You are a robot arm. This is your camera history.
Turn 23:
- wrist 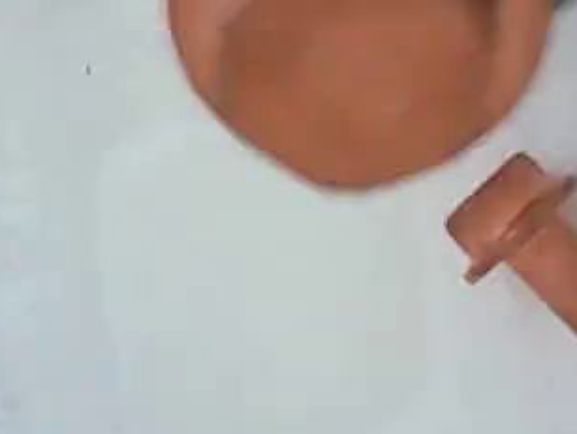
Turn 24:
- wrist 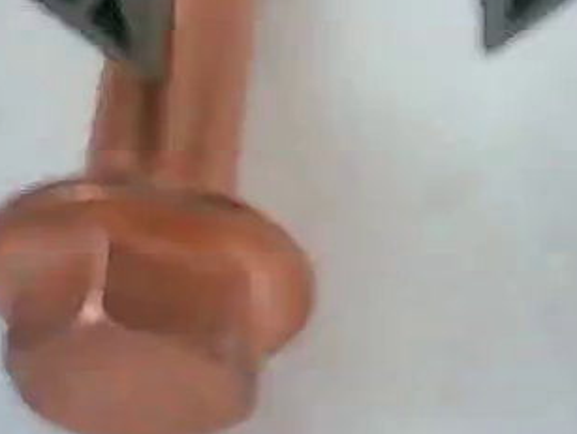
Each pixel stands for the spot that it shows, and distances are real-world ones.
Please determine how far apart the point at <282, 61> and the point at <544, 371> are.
8.2 cm
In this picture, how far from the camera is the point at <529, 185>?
15.2 cm
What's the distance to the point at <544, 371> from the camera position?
17.2 cm
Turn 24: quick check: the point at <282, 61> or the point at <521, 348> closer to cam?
the point at <282, 61>
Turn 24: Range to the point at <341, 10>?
13.3 cm
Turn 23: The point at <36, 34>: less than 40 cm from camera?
yes
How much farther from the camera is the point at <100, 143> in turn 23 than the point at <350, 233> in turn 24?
11.2 cm
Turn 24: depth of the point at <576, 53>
14.1 cm
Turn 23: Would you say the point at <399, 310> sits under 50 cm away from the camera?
yes
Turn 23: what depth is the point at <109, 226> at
26.1 cm
